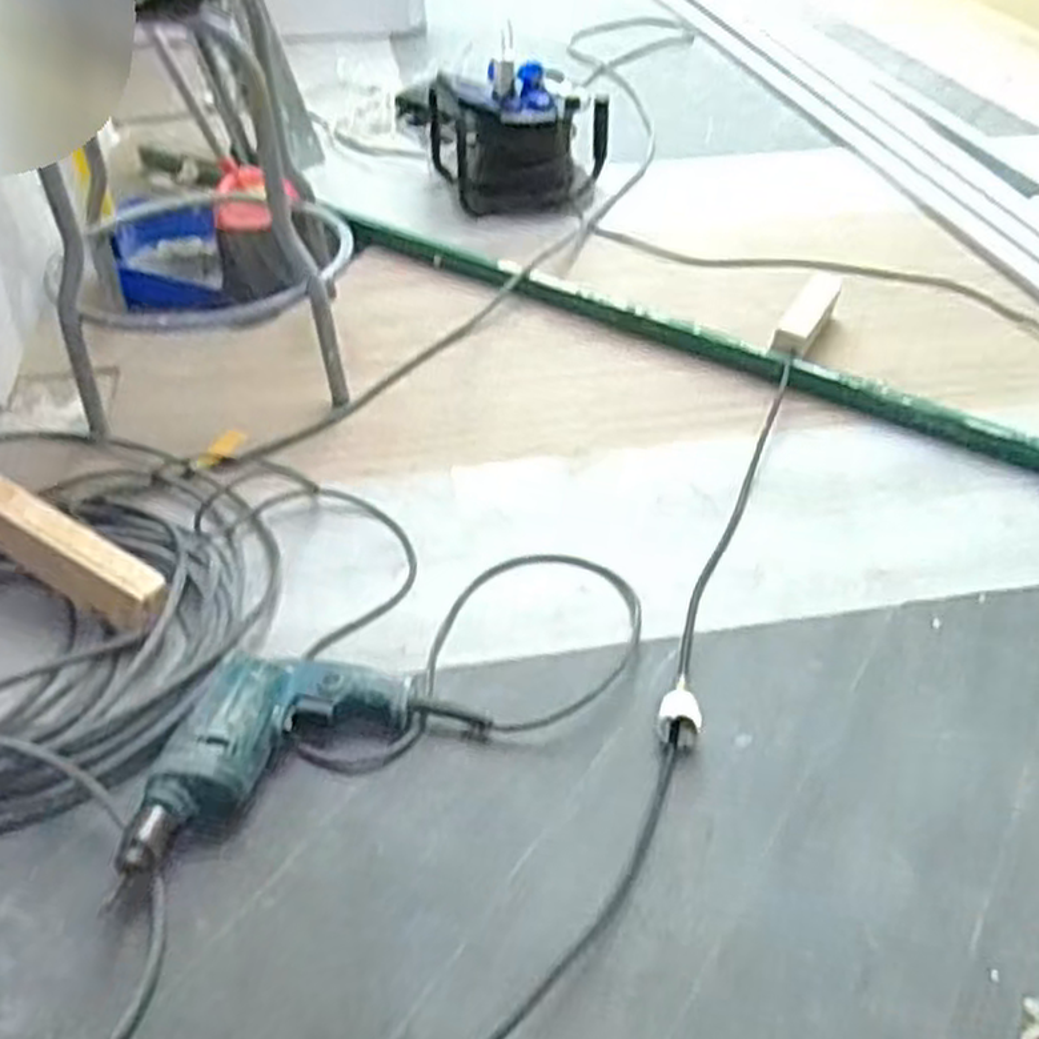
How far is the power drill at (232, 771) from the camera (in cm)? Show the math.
Opposite edges: (115, 862), (411, 683)
True span ~ 27.6 cm
Span in the image = sqrt((411 - 115)**2 + (862 - 683)**2) = 346 px
Focal length ~ 980 px
Depth = focal length * true span / span in the image = 980 * 27.6 / 346 = 78.2 cm
